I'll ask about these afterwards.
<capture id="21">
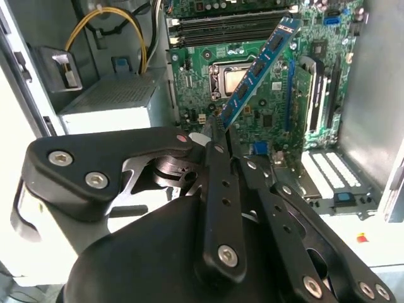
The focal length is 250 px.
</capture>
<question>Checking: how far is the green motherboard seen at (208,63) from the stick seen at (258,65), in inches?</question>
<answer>7.5 inches</answer>
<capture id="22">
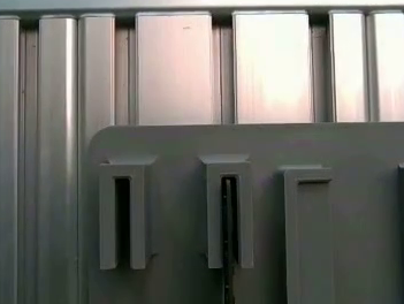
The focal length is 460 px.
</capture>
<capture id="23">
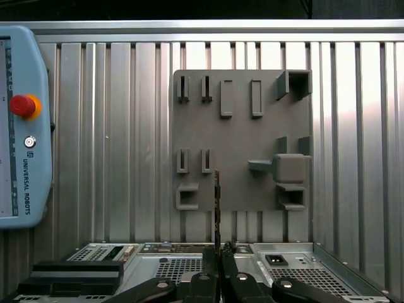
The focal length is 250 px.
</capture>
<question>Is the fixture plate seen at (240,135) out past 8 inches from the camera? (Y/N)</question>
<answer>Y</answer>
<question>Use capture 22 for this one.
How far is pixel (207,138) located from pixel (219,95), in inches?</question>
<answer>0.8 inches</answer>
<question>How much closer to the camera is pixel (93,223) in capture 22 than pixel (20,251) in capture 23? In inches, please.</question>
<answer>8.1 inches</answer>
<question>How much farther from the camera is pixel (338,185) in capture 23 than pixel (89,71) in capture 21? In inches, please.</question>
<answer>2.2 inches</answer>
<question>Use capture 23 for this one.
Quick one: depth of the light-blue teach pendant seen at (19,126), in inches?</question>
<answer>14.0 inches</answer>
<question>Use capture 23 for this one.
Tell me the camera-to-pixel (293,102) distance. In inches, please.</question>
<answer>15.1 inches</answer>
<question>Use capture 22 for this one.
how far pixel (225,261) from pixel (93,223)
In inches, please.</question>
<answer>2.1 inches</answer>
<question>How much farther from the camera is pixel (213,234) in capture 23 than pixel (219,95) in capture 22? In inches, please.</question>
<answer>7.9 inches</answer>
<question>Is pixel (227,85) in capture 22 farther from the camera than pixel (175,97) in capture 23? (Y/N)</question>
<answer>N</answer>
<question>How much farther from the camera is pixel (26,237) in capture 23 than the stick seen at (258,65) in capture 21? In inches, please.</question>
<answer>8.9 inches</answer>
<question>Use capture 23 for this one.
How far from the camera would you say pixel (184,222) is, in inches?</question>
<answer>15.2 inches</answer>
